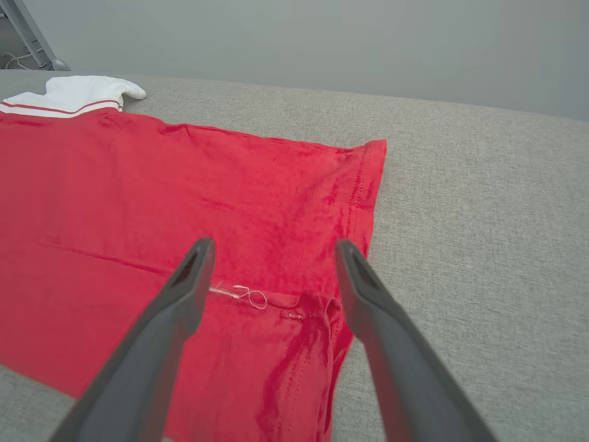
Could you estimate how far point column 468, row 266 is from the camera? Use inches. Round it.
8 in
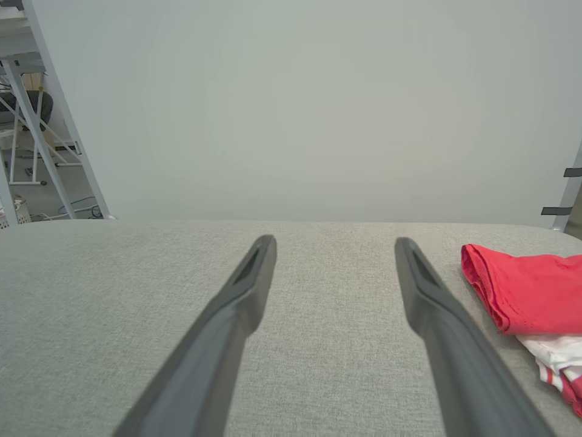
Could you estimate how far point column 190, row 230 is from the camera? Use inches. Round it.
20 in
